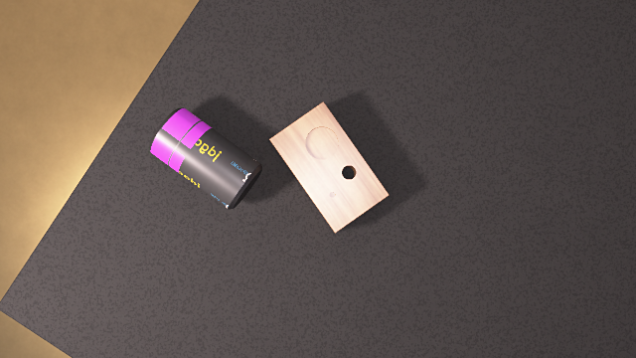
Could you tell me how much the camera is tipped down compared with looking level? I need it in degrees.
88
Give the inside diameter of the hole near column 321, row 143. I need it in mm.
39
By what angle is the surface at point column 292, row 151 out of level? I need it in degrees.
0
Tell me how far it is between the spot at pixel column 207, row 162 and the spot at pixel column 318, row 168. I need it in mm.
129
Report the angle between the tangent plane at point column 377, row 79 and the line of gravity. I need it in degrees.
90
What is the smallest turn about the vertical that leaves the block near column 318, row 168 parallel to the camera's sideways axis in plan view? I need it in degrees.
55
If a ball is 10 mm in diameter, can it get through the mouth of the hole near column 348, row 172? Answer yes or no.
Yes
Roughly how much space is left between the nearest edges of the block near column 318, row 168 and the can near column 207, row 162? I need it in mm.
24
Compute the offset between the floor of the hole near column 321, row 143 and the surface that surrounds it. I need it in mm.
4
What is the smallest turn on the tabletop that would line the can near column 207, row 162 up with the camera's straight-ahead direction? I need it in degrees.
59
